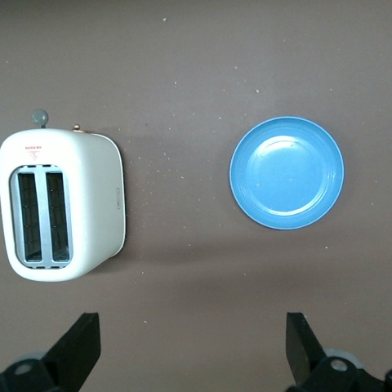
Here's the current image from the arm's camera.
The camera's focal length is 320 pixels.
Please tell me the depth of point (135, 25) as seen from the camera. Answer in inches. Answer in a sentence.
Relative to the camera, point (135, 25) sits at a depth of 22.5 in.
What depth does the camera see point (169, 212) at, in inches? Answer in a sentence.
Point (169, 212) has a depth from the camera of 23.6 in.
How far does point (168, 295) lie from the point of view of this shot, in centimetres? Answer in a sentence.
Relative to the camera, point (168, 295) sits at a depth of 61.7 cm.
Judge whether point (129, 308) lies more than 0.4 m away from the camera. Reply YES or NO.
YES
